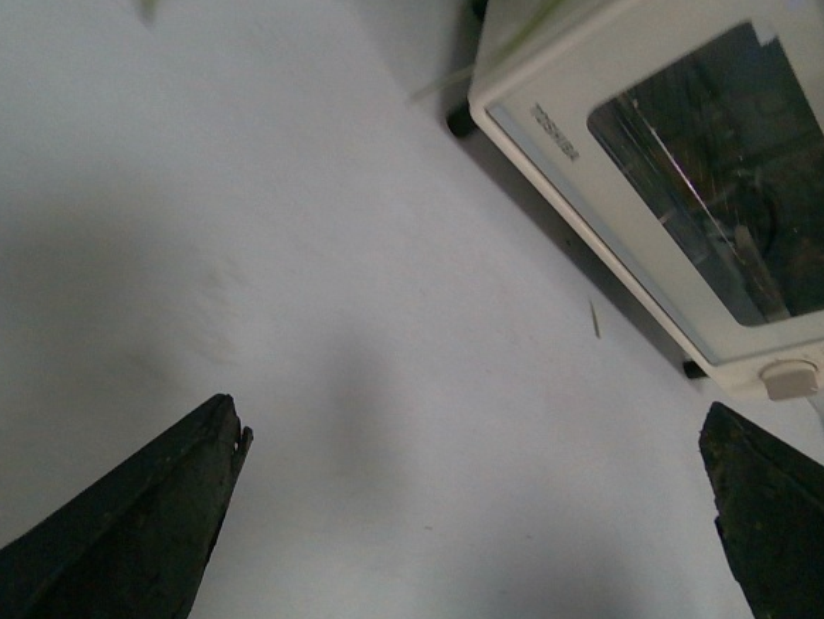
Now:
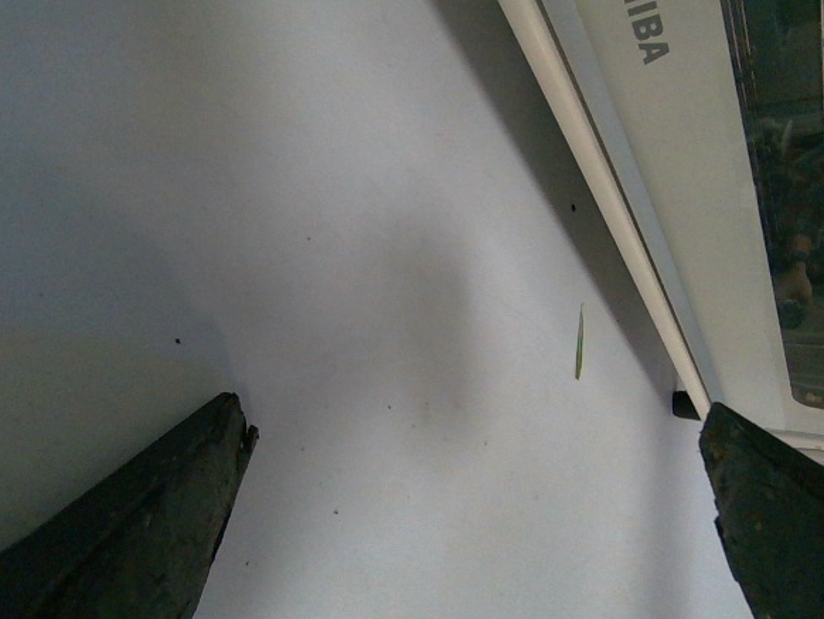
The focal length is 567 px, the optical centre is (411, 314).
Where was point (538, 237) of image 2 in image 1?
[551, 258]
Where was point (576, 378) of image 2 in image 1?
[598, 338]
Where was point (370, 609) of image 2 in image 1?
[516, 424]
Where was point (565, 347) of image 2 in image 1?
[586, 320]
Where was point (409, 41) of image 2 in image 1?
[467, 177]
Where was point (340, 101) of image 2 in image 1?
[449, 205]
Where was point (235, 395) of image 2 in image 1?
on the gripper
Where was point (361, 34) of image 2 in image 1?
[449, 178]
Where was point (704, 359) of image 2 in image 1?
[674, 311]
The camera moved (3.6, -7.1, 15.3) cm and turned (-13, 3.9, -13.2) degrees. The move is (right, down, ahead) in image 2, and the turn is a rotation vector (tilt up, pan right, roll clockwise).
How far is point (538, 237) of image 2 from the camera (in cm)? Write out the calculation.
Match in image 1: (551, 258)
Lens distortion: small
With the camera's turn undone = (551, 258) rotated by (13, -3.9, 13.2) degrees = (540, 157)
Disparity in y = 157 - 237 = -80 px
Pixels from centre = 157 - 314 = -157 px
Depth = (focal length · move down - pixels from centre · move ahead) / disparity = (567 · (-7.1) - (-157) · 15.3) / (-80) = (-4025.7 - (-2402.1)) / (-80) = -1623.6 / (-80) = 20.3 cm
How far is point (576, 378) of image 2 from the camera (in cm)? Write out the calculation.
Match in image 1: (598, 338)
Lens distortion: small
With the camera's turn undone = (598, 338) rotated by (13, -3.9, 13.2) degrees = (562, 248)
Disparity in y = 248 - 378 = -130 px
Pixels from centre = 248 - 314 = -66 px
Depth = (focal length · move down - pixels from centre · move ahead) / disparity = (567 · (-7.1) - (-66) · 15.3) / (-130) = (-4025.7 - (-1009.8)) / (-130) = -3015.9 / (-130) = 23.2 cm
